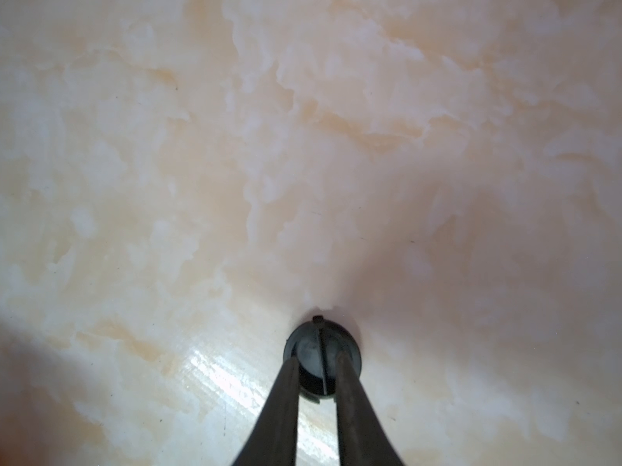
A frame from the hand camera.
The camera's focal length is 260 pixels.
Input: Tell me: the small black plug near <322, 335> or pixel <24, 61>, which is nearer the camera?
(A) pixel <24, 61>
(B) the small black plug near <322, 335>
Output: (B) the small black plug near <322, 335>
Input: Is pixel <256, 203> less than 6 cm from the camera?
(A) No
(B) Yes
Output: (A) No
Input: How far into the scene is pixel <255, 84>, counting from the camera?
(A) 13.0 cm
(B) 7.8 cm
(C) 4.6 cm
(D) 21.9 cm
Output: (A) 13.0 cm
